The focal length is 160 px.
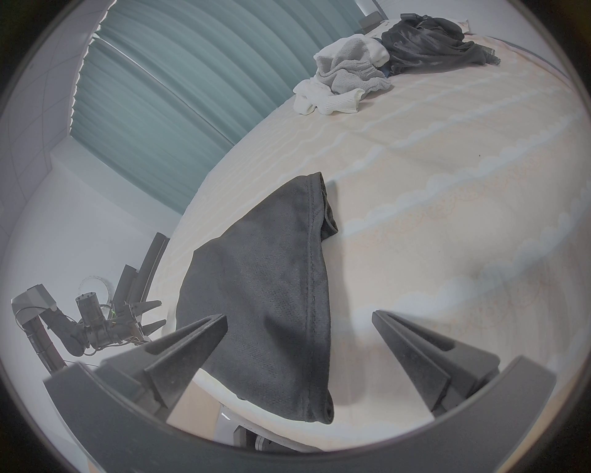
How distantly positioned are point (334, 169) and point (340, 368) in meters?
0.20

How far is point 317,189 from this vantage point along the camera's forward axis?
15.5 cm

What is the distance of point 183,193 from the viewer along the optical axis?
6.575 feet

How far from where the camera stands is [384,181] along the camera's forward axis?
0.13 meters

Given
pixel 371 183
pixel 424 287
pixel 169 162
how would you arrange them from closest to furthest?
pixel 424 287, pixel 371 183, pixel 169 162

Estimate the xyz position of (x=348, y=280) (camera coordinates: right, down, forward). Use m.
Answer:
(0.040, 0.032, 0.112)

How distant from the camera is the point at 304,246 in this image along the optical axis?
0.445 feet

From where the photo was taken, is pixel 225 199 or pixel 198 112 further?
pixel 198 112

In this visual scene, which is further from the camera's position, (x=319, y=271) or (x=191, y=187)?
(x=191, y=187)

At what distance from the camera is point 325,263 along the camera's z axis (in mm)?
133

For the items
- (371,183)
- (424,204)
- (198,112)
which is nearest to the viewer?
(424,204)

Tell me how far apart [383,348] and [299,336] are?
0.06 metres

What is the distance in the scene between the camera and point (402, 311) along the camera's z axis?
0.261 ft

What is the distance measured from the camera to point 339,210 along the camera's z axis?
151mm

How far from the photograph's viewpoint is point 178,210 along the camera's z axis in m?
2.27

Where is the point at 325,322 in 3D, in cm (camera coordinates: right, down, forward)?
(2.1, 5.8, 9.9)

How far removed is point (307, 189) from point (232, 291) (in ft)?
0.43

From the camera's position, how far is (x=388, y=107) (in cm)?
18.0

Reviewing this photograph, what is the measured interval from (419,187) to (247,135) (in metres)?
1.23

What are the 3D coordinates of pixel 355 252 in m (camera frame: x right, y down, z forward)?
(0.047, 0.013, 0.120)

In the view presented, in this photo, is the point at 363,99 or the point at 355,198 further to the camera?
the point at 363,99

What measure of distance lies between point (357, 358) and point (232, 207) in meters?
0.37

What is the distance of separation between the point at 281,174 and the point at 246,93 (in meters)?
1.46
